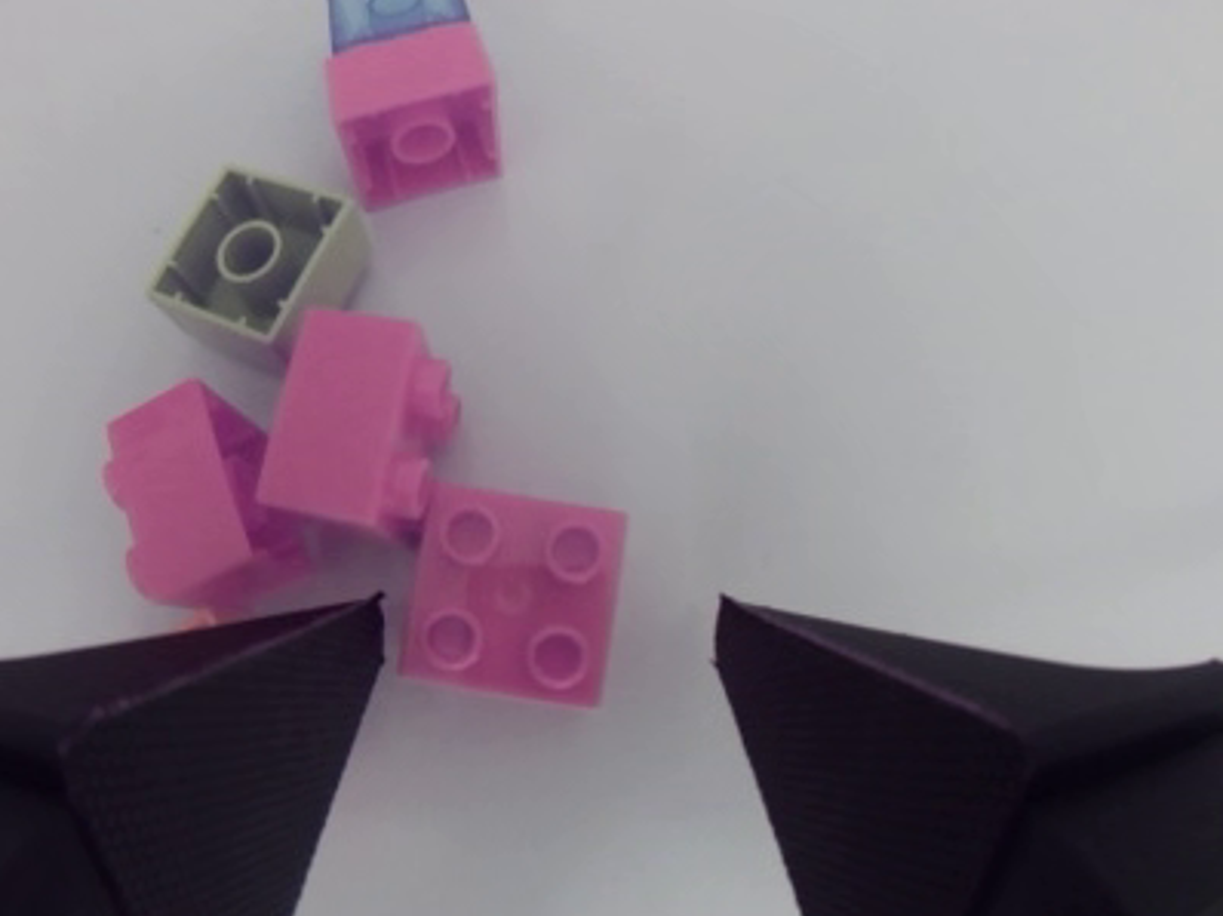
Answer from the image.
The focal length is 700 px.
### Grasp planning: width of the four-stud brick at x=517, y=594, in centimetres? Digits only.
3.1

